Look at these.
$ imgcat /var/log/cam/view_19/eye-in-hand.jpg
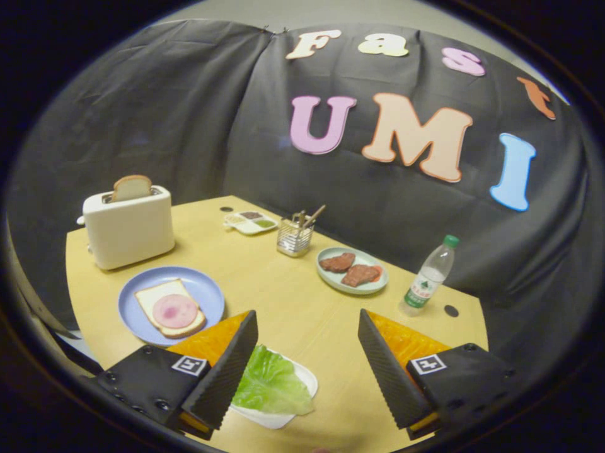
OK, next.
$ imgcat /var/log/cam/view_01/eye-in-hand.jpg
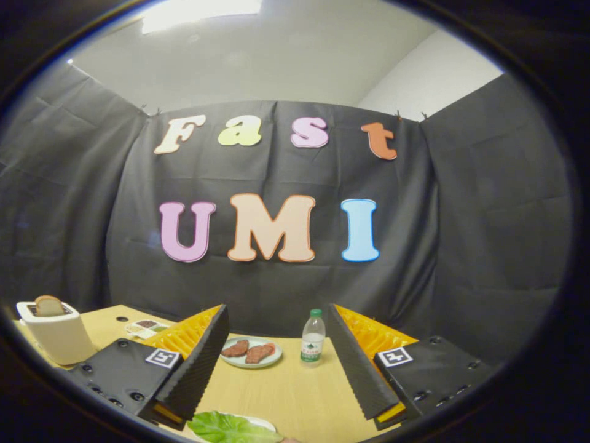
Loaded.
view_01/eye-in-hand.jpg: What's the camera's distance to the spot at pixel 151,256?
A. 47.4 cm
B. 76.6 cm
B. 76.6 cm
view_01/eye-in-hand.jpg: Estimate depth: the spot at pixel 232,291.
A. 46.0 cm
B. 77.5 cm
B. 77.5 cm
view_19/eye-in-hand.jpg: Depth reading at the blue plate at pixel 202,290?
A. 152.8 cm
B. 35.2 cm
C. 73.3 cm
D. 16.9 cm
B. 35.2 cm
